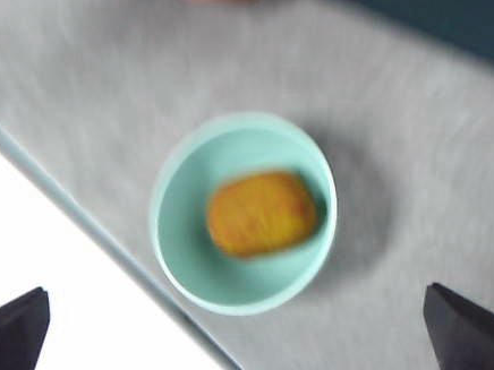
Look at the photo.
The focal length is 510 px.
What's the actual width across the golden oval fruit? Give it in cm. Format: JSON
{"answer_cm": 6.9}
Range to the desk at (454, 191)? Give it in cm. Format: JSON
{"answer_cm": 30.9}
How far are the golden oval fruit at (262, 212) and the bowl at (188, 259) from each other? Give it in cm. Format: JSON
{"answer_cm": 6.1}
